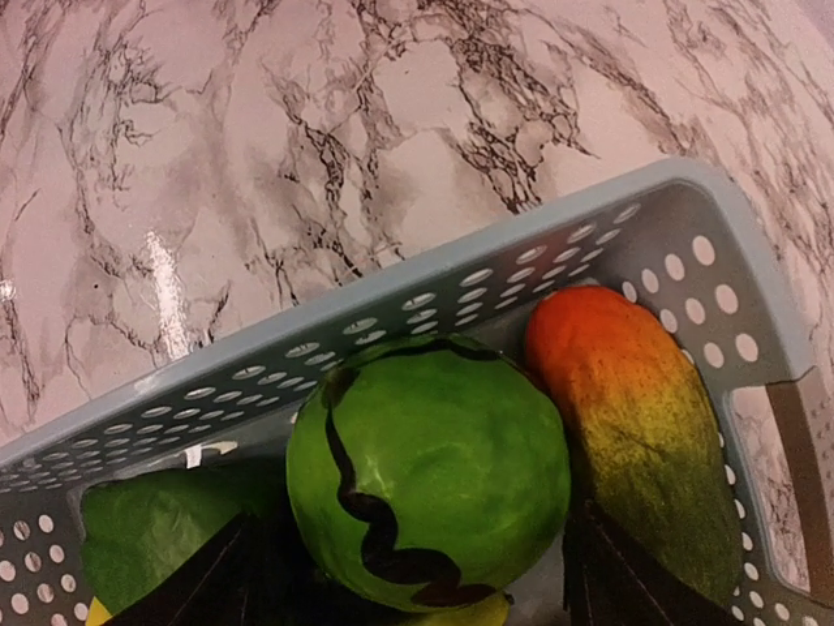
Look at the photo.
- Determine if the end effector, advanced 5 inches along its pointing direction, would still be short of the basket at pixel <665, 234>. (yes/no)
- No.
- where's the food at pixel <430, 479> from the tool tip, lateral vertical and depth
- Right 0.1 inches, then up 0.7 inches, then forward 0.1 inches.
- In which lateral direction, left or right, does the basket sit relative to the gripper?
- Right.
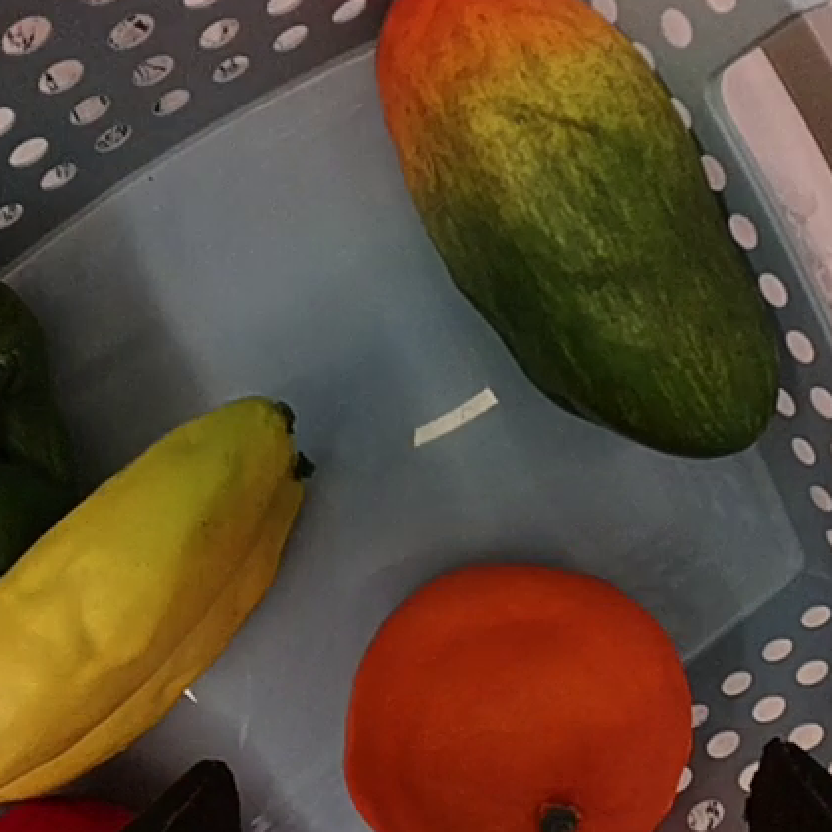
- Determine if the end effector, advanced 3 inches along its pointing direction, would still be short of the basket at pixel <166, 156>. (yes/no)
- Yes.
- where's the banana at pixel <82, 647> from the tool tip, lateral vertical and depth
- Left 2.6 inches, then up 0.6 inches, then forward 0.5 inches.
- In which lateral direction, left or right, does the basket sit relative to the gripper?
- Left.
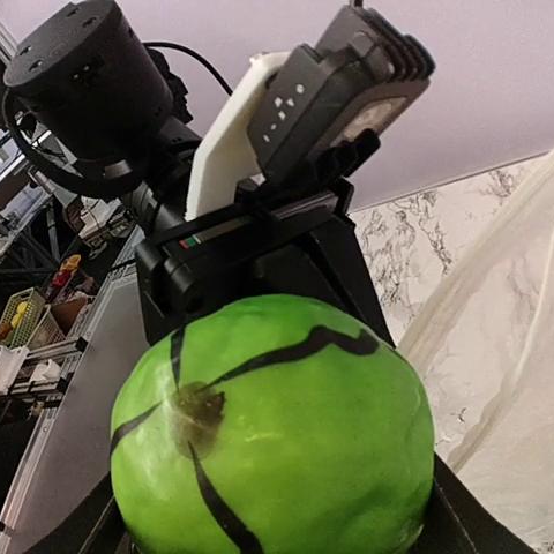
- where's the food at pixel <272, 427> from the tool tip, lateral vertical and depth
- Right 0.0 inches, then up 1.6 inches, then back 0.7 inches.
